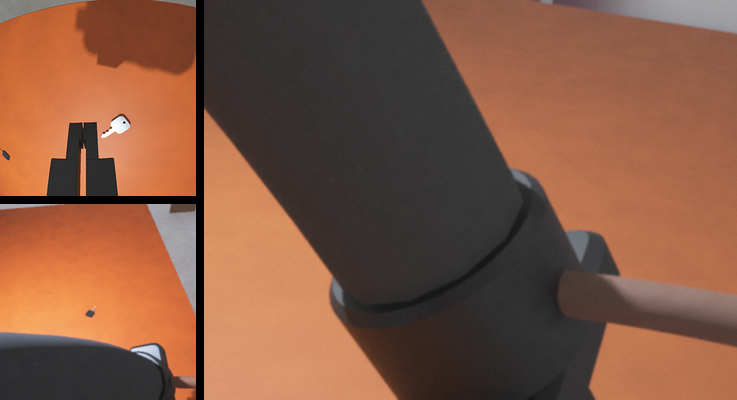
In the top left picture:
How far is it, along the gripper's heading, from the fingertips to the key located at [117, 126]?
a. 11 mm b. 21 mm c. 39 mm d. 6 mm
c
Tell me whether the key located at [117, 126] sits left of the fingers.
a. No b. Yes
a
